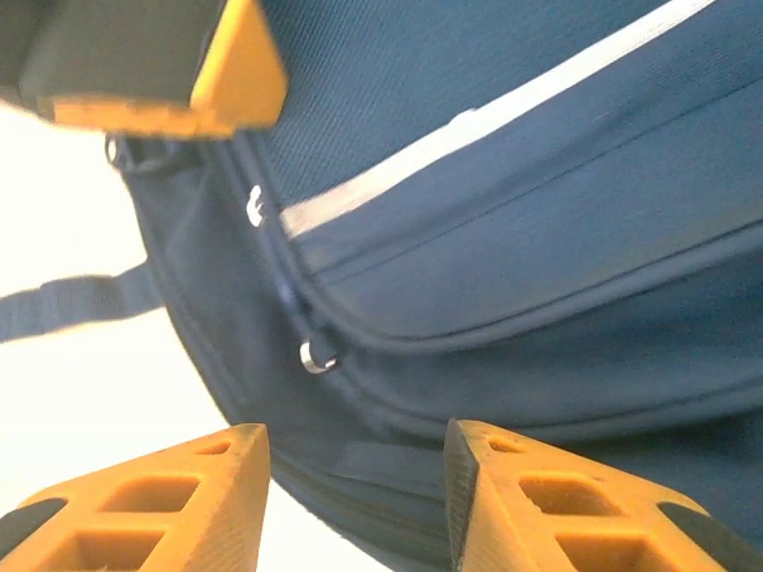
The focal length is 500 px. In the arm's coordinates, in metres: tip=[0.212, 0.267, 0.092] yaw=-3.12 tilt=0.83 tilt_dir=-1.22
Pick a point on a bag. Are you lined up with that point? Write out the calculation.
Bag: pixel (495, 256)
Where the gripper would land if it went straight down: (416, 439)
Gap right in the picture ~ 0.025 m
Gap up in the picture ~ 0.044 m
Picture right, in the arm's axes = (cos(yaw), sin(yaw)) = (cos(-3.12), sin(-3.12)) = (-1.000, -0.022)
Picture up, in the arm's axes = (-sin(yaw), cos(yaw)) = (0.022, -1.000)
Move = gap right * picture right + gap up * picture up = 0.025 * (-1.000, -0.022) + 0.044 * (0.022, -1.000) = (-0.024, -0.045) m
Target = tip + move = (0.212, 0.267) + (-0.024, -0.045) = (0.188, 0.222) m
Length of the move = sqrt((-0.024)**2 + (-0.045)**2) = 0.051 m
Lined up (within 0.02 m)? 0.051 >= 0.02, so no
